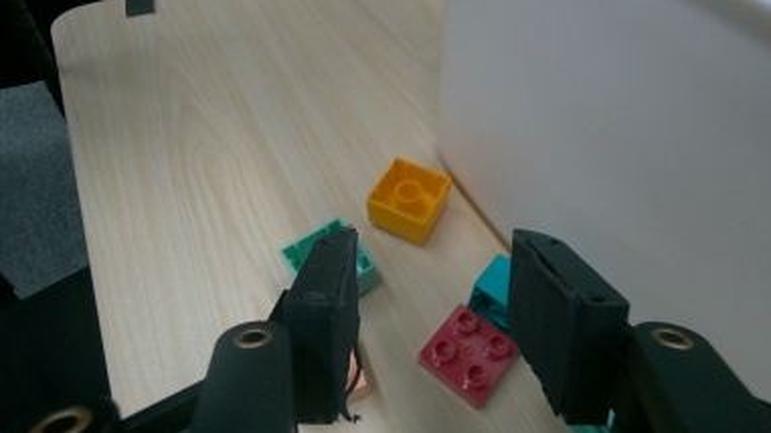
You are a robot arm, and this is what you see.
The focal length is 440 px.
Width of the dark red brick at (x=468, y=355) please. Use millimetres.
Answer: approximately 32 millimetres
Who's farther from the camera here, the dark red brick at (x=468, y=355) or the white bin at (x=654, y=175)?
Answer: the dark red brick
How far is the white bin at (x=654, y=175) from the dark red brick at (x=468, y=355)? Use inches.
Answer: approximately 4.0 inches
